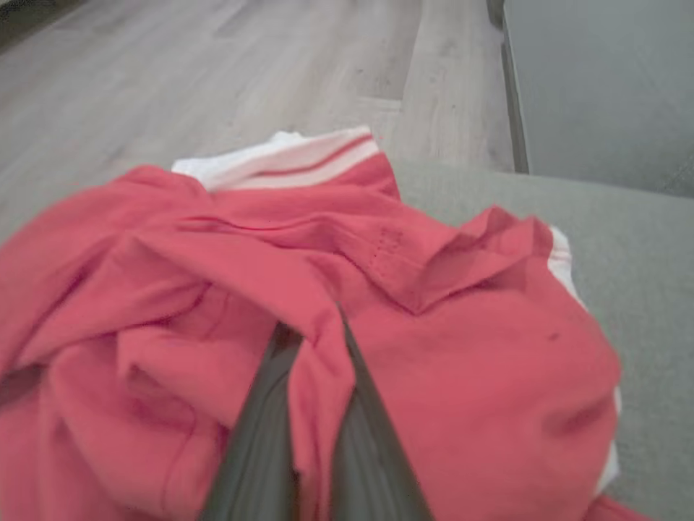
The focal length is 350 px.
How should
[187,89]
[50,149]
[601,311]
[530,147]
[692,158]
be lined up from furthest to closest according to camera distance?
[187,89] > [50,149] > [530,147] > [692,158] > [601,311]

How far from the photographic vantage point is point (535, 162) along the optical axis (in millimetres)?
597

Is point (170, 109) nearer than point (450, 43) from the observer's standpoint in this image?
Yes

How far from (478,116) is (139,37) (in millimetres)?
1156

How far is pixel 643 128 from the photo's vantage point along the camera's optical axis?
0.40 meters

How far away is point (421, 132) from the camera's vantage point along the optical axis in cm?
89.9

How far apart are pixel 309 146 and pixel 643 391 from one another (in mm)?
174

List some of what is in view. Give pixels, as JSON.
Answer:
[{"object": "garment", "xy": [426, 347]}]

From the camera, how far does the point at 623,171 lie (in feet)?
1.34

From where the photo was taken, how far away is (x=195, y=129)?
2.882 ft

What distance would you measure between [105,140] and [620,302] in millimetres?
1051

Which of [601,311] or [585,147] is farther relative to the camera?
[585,147]

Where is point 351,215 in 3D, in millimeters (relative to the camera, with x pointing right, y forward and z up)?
(2, 136, 17)

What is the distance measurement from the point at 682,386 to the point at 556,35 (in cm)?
70.1

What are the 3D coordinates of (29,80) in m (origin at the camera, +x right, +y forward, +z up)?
(-1.002, 1.005, 0.575)

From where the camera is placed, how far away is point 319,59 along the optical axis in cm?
110.4

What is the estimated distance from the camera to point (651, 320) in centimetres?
17.0

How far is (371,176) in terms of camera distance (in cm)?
16.1
